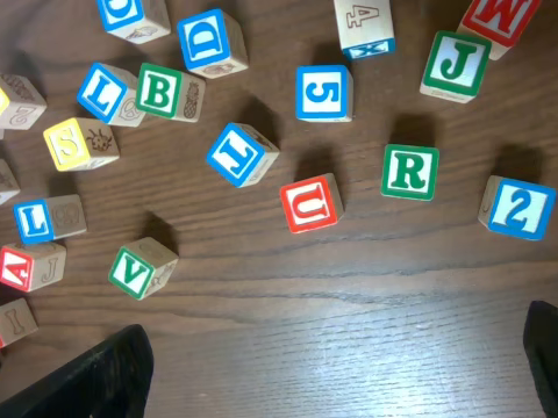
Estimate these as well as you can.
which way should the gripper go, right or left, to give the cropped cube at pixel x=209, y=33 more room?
right
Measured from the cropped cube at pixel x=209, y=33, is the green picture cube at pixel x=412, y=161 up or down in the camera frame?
down
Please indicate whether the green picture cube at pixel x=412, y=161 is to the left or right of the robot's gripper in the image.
right
